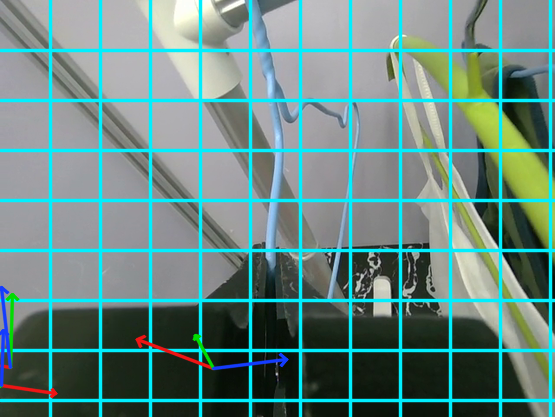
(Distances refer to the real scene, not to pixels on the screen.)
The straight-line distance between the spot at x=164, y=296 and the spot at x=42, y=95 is 36.9 centimeters.
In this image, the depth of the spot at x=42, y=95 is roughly 45.8 centimeters.
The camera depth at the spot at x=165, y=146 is 56.7 centimeters.
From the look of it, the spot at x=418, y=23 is 33.6 centimeters from the camera.
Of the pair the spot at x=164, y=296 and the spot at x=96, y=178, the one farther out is the spot at x=164, y=296.
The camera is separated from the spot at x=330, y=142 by 48.3 centimeters.
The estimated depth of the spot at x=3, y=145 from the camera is 41.4 centimeters.
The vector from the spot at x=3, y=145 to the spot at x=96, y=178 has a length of 12.5 centimeters.
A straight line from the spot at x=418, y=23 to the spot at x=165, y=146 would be 41.2 centimeters long.
